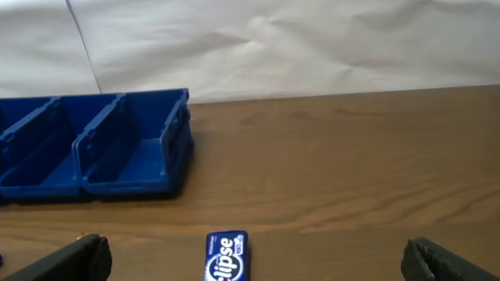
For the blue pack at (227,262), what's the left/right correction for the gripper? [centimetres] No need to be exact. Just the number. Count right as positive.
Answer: -3
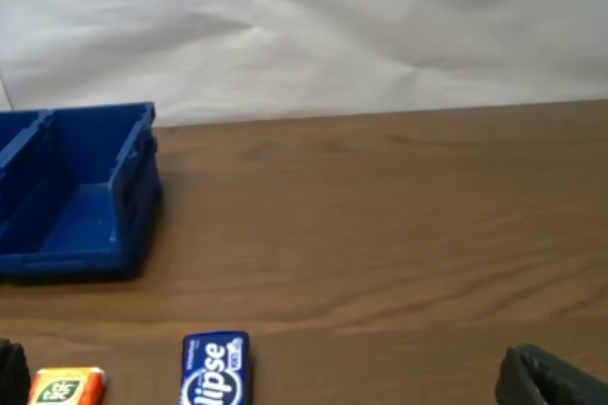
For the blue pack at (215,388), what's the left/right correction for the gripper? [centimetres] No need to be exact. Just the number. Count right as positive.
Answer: -3
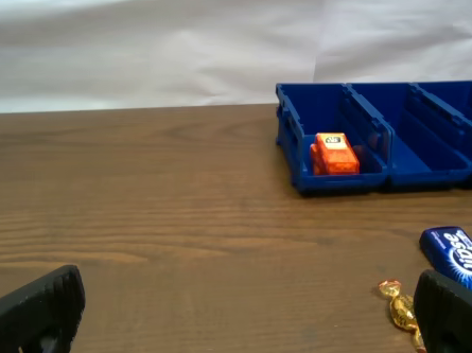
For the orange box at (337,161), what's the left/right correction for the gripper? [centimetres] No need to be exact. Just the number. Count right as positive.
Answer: 9
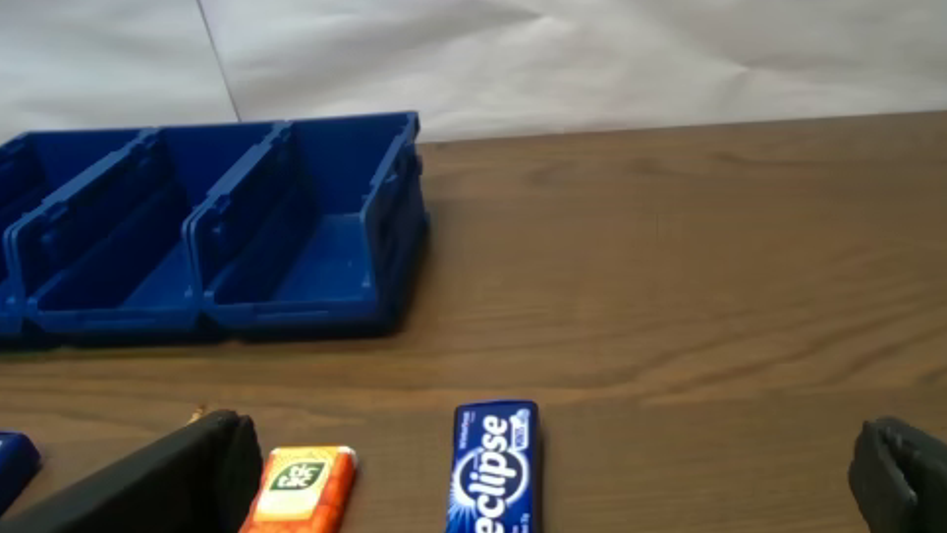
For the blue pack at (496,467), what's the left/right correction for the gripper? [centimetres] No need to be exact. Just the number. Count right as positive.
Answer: -3
